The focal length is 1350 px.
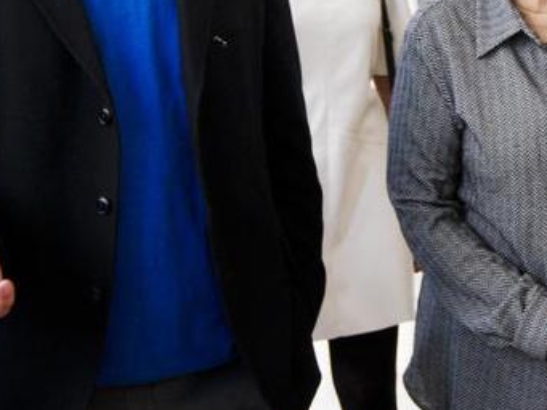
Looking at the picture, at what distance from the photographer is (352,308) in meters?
3.12

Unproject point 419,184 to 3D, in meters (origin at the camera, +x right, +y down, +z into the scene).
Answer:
(0.26, -0.04, 2.37)

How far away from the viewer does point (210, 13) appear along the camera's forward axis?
1.92 meters

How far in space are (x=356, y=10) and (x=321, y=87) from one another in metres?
0.20

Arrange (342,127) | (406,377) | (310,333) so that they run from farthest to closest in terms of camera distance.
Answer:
(342,127), (406,377), (310,333)

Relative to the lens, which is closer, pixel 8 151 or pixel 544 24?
pixel 8 151

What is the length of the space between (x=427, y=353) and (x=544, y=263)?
0.33m

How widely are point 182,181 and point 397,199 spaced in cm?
60

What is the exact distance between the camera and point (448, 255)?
2318 mm

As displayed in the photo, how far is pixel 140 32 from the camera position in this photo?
6.21 ft

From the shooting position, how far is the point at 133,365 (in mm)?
1929

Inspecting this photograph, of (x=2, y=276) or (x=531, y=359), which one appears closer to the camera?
(x=2, y=276)

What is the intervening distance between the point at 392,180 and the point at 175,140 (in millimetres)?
626

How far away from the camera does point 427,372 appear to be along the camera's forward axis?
2.49 metres

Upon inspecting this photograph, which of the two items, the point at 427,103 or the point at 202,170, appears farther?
the point at 427,103

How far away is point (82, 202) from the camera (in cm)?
185

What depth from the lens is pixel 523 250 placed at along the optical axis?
7.50 feet

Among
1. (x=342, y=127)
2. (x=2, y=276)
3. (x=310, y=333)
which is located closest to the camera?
(x=2, y=276)

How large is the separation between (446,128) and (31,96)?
0.80 meters

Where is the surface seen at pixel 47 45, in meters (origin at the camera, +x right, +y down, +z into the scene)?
(-0.31, -0.22, 1.83)

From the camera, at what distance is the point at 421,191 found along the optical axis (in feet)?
7.75

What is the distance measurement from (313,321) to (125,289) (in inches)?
13.5

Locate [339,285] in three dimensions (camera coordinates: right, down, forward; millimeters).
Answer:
(152, 186, 3117)
